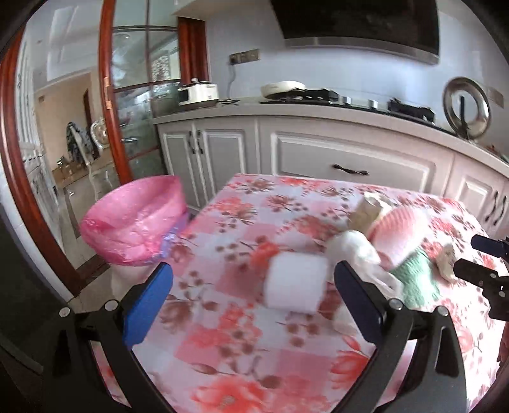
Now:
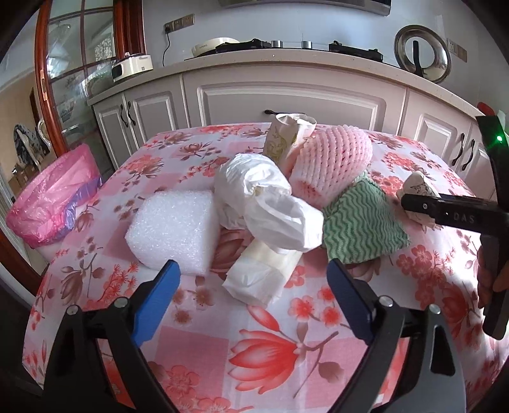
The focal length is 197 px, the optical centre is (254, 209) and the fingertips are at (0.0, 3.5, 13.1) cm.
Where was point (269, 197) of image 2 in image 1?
[375, 271]
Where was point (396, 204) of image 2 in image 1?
[436, 267]
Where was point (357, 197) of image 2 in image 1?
[413, 265]
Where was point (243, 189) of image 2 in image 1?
[355, 262]
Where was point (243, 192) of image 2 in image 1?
[355, 264]
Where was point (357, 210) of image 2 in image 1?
[412, 274]
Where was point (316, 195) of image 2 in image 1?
[388, 262]
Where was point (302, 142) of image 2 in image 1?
[381, 219]
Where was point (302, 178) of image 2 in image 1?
[381, 247]
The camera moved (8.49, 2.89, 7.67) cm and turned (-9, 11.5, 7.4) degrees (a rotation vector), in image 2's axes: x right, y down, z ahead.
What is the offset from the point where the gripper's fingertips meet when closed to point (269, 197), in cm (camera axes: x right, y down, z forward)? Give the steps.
In image 1: (375, 271)
Lens distortion: too large to triangulate
Depth ≈ 11.2 cm
Right of the camera = (x − centre x) × depth ÷ focal length = (269 − 254) × 11.2 ÷ 197 = 0.9 cm
Down from the camera = (y − centre y) × depth ÷ focal length = (197 − 209) × 11.2 ÷ 197 = -0.7 cm
Offset = (right, down, depth) − fingertips = (0.9, -0.7, 11.2) − (0.0, 3.5, 13.1) = (0.9, -4.2, -1.9) cm
Between the fingers? no
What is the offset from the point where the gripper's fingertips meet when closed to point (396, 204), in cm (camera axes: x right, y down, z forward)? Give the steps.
In image 1: (436, 267)
Lens distortion: too large to triangulate
Depth ≈ 21.6 cm
Right of the camera ≈ 19.3 cm
Down from the camera ≈ -0.6 cm
Offset = (right, down, depth) − fingertips = (19.3, -0.6, 21.6) − (0.0, 3.5, 13.1) = (19.3, -4.1, 8.5) cm
Between the fingers? no
